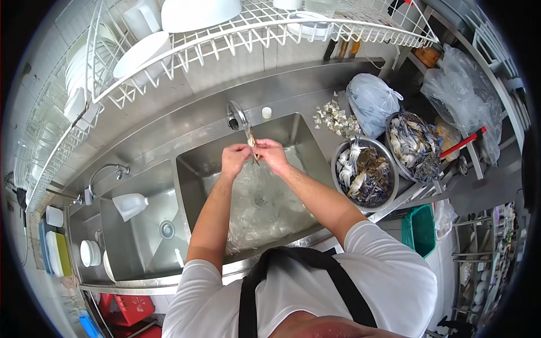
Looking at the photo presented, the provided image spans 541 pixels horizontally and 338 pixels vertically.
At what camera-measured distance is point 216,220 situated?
0.402 m

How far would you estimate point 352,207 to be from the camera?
37.6cm

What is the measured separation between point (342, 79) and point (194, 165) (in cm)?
92.4

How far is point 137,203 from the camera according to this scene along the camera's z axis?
74.9cm

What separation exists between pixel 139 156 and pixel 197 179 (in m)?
0.355

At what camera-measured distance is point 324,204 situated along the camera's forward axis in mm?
407

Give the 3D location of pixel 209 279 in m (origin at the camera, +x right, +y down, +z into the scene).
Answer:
(-0.113, 0.202, 0.259)

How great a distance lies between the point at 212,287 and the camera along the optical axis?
24.1 centimetres

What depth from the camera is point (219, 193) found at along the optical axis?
1.462ft

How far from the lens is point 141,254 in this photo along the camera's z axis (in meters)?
0.768

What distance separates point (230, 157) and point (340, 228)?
0.353 meters

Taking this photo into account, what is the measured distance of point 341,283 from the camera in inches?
7.52

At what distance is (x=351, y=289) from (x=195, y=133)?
31.44 inches

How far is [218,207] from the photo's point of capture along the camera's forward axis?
42.8cm

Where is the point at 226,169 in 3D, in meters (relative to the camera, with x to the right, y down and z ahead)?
(-0.126, 0.000, 0.488)

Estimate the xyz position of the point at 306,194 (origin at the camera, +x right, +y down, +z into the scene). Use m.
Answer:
(0.094, 0.065, 0.444)
